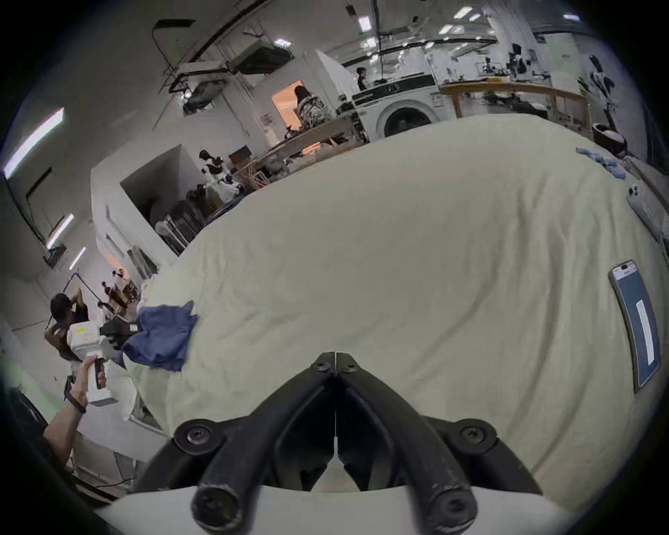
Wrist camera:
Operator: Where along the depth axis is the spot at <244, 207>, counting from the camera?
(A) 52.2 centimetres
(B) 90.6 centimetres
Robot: B
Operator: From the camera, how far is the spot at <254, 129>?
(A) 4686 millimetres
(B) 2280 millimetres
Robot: A
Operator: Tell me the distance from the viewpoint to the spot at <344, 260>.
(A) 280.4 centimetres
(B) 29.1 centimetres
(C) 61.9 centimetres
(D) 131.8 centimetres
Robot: B
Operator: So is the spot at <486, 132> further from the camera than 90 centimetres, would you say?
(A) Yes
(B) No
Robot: B
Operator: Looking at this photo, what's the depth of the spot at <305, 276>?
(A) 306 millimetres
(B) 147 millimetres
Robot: A
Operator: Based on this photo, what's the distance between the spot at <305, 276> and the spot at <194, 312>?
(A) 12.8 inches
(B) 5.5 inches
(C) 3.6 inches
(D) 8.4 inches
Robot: A
